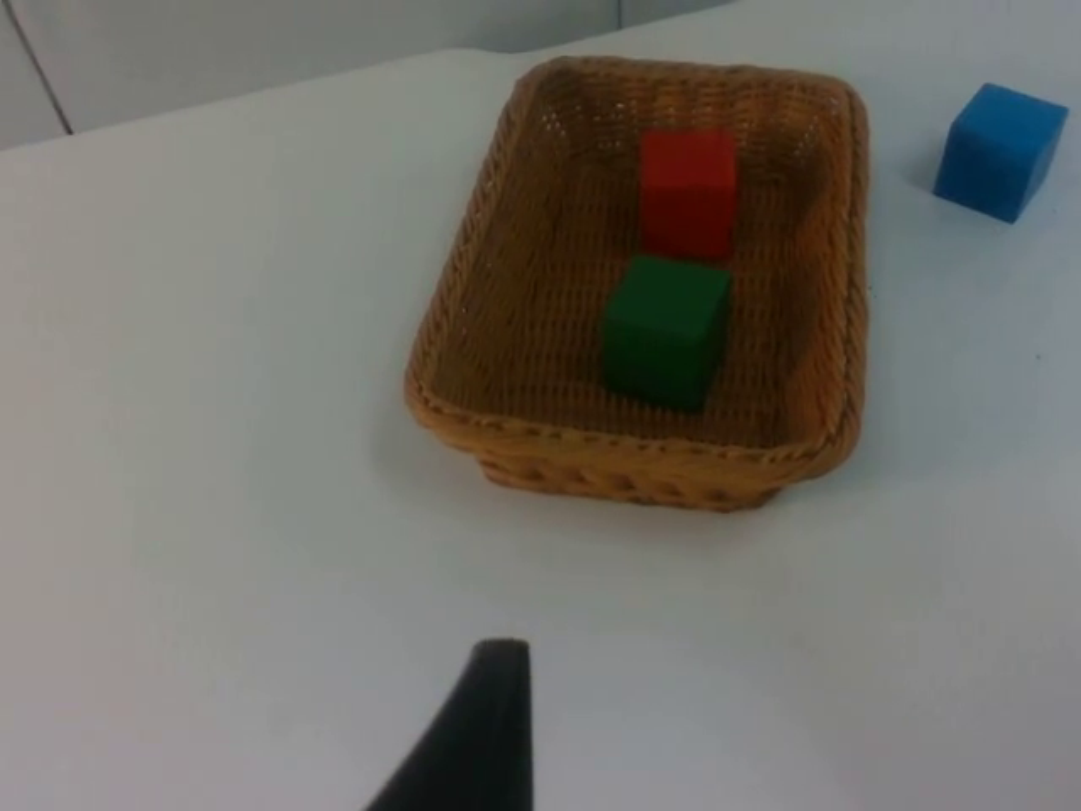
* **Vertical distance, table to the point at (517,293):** 2.0 centimeters.
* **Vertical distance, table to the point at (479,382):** 2.5 centimeters.
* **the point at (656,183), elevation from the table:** 6.0 centimeters.
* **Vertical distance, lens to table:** 39.3 centimeters.
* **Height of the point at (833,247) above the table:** 6.0 centimeters.
